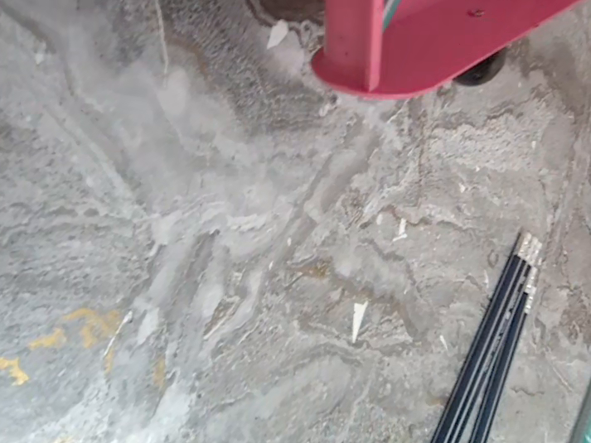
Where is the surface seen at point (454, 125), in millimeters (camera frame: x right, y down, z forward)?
(90, -51, 303)

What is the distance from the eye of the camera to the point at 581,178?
1.434 feet

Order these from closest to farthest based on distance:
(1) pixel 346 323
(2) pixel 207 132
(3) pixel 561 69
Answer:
(2) pixel 207 132
(1) pixel 346 323
(3) pixel 561 69

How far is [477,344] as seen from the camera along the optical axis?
13.79 inches

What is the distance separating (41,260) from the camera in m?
0.17

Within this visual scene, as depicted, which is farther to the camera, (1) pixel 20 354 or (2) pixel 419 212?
(2) pixel 419 212

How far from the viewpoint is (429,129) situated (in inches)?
11.36

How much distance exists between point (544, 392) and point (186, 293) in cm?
34.7

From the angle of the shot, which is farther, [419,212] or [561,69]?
[561,69]

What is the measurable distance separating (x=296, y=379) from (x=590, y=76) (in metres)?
0.34

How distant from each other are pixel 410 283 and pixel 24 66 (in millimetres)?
207

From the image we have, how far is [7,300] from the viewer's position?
167mm

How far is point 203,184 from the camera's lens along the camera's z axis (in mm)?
203

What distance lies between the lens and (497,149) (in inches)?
13.40

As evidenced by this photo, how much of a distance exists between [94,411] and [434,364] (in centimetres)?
19.8

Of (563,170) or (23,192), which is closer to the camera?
(23,192)

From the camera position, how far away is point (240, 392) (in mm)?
229

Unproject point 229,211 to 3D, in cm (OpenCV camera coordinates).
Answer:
(-2.4, -0.4, 21.1)

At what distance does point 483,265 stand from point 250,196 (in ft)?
0.63

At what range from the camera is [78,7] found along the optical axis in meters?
0.17

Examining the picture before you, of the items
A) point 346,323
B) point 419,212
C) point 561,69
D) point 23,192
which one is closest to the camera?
point 23,192

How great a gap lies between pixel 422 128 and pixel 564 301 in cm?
24.8

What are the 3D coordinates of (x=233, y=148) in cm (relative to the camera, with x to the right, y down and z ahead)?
(-2.2, -2.6, 20.8)
